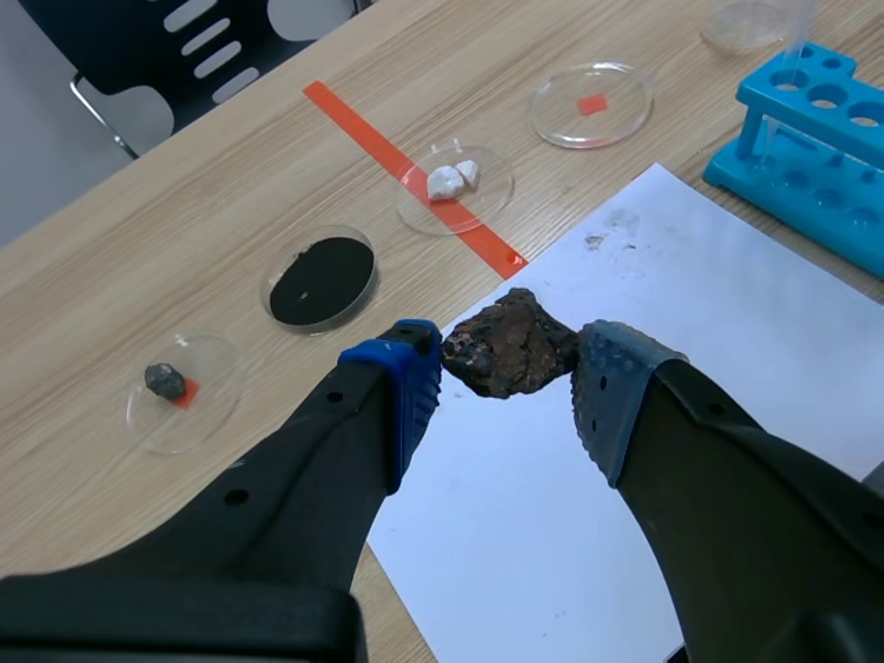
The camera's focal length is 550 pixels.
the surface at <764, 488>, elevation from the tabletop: 200 mm
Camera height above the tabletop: 289 mm
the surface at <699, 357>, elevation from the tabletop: 0 mm
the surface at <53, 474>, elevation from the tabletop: 0 mm
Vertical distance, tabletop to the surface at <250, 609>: 237 mm
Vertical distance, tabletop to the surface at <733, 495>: 193 mm
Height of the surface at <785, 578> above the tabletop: 198 mm
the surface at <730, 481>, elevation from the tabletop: 193 mm
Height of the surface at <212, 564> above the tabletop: 228 mm
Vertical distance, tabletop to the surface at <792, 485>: 204 mm
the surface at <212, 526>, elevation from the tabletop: 225 mm
